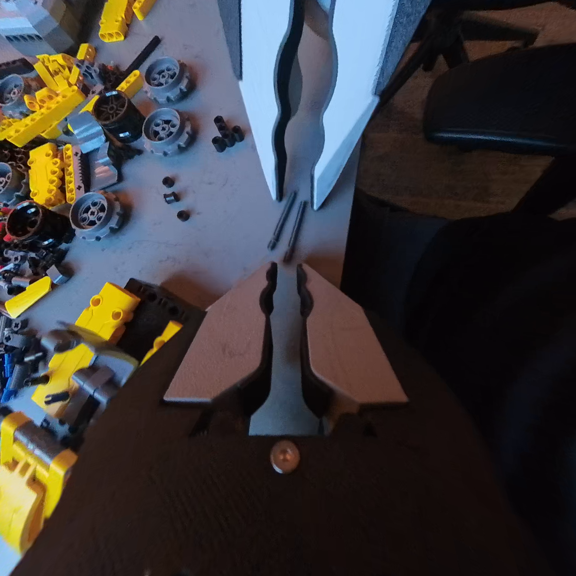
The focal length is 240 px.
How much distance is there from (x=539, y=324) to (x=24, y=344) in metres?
0.321

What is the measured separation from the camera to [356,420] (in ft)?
0.195

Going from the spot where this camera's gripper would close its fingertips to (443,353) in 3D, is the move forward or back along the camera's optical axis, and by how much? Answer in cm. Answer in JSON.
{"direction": "forward", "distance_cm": 2.0}

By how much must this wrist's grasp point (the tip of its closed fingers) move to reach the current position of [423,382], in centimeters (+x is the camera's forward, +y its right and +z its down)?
(-8.4, 3.9, 4.2)

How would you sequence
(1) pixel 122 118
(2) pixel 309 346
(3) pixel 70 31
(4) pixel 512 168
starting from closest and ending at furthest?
(2) pixel 309 346
(1) pixel 122 118
(3) pixel 70 31
(4) pixel 512 168

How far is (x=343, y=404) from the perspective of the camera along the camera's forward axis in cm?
6.5

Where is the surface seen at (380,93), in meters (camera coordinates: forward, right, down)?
(0.110, 0.042, -0.088)

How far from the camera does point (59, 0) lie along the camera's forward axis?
20.6cm

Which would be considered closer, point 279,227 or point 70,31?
point 279,227

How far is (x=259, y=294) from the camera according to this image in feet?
0.342

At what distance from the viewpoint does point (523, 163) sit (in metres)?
0.818

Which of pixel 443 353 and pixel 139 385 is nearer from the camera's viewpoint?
pixel 139 385

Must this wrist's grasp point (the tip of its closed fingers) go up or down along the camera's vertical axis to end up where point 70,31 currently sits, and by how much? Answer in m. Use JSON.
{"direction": "up", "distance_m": 0.215}

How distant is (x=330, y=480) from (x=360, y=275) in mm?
220

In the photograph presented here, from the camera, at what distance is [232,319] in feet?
0.296

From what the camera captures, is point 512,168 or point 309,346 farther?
point 512,168

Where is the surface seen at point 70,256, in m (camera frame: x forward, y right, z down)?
(0.184, -0.166, -0.024)

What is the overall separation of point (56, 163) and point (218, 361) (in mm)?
235

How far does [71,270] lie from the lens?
0.182m

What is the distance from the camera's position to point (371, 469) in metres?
0.048

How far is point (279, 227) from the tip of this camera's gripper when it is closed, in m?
0.027

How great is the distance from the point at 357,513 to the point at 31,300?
0.239m

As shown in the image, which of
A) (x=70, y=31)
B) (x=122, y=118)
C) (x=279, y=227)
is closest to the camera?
(x=279, y=227)

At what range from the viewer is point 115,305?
0.134 metres

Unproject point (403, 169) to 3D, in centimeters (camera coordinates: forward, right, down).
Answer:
(87.7, 41.8, -42.9)

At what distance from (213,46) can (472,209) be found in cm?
92.5

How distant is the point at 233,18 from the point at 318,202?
0.309ft
